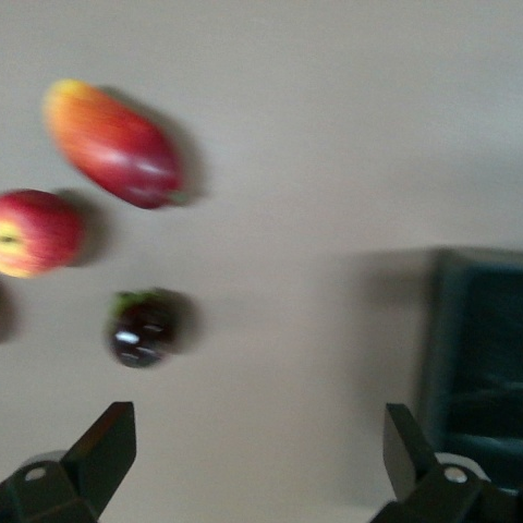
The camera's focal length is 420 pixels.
1. If x were measured leftward from the right edge, which of the red apple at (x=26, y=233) and the image centre would have the higher x, the object or the centre?
the object
2. Would a rule saying the gripper must be to the left of the red apple, in the camera's view, be satisfied?
no
3. If the red-yellow oblong fruit at (x=101, y=136) were knocked straight sideways toward the closer of the photo's left and right edges, which edge would it head for, left or right?
left
